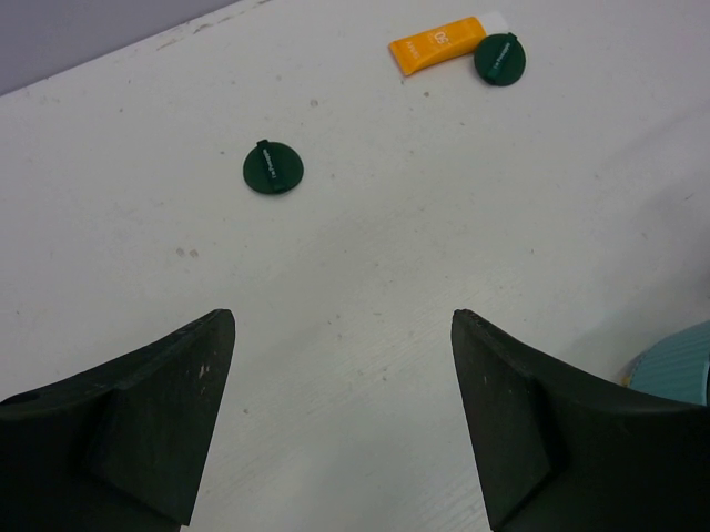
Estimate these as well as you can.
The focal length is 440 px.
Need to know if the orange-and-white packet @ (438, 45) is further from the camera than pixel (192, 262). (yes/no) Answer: yes
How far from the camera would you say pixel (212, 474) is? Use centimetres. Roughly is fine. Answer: 29
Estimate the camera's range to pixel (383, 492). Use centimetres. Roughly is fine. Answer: 29
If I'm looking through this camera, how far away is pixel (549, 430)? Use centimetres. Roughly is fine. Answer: 7
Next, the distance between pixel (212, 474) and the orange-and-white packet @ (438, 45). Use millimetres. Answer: 418
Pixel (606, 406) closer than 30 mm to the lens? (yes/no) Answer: no
